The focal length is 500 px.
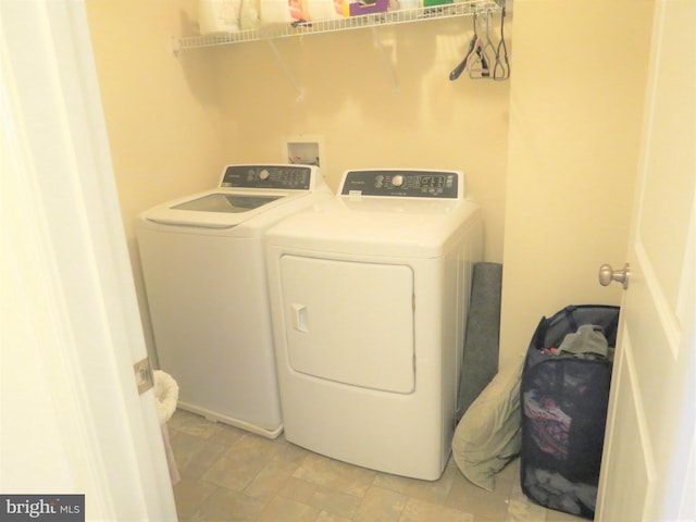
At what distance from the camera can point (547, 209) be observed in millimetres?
1826

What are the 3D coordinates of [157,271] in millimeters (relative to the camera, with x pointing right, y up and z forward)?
(-825, -45, 2166)

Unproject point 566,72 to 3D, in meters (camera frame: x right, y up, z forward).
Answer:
(0.73, 0.63, 1.68)

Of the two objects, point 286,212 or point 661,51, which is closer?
point 661,51

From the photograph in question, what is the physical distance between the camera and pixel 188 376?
2277mm

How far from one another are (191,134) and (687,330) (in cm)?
237

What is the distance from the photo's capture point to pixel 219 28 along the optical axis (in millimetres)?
2193

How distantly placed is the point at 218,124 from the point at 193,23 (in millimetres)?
493

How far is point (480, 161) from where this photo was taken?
84.2 inches

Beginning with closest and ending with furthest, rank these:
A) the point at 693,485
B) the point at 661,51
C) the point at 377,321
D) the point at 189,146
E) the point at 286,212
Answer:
the point at 693,485 < the point at 661,51 < the point at 377,321 < the point at 286,212 < the point at 189,146

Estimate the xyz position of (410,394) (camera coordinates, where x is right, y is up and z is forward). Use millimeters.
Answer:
(220, -468, 1761)

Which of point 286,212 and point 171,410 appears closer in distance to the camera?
point 171,410

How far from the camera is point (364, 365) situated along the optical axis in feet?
5.85

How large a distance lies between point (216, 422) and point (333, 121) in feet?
4.94

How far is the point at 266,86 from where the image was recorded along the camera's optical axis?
2.53m

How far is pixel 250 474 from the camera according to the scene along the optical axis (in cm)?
195

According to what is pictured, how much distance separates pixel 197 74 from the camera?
2.51 meters

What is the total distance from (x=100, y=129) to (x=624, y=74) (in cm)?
159

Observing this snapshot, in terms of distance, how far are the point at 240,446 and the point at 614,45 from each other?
2032 mm

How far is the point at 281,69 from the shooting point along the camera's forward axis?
2.46 metres

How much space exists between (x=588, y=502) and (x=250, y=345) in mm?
1322

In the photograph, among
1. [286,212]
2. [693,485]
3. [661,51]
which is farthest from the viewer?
[286,212]
